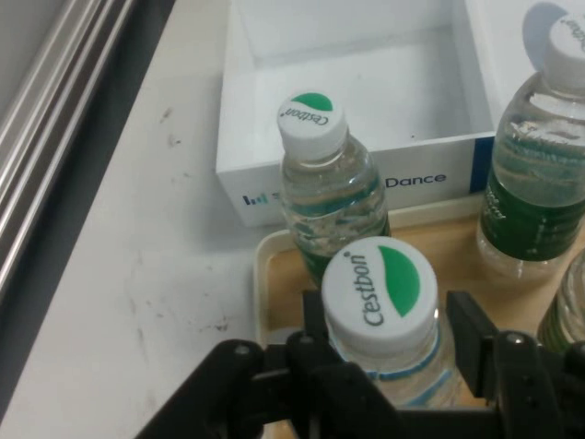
Along the viewing direction, how far away is the back bottle at pixel (329, 192)? ~284 mm
Give the depth of the point at (124, 315) relative to the camera. ~442 mm
What's nearer the camera in this picture, the point at (156, 156) or the point at (274, 164)? the point at (274, 164)
In this photo, does the point at (489, 260) lie less than 590 mm from the point the shot was taken from? Reply YES or NO. YES
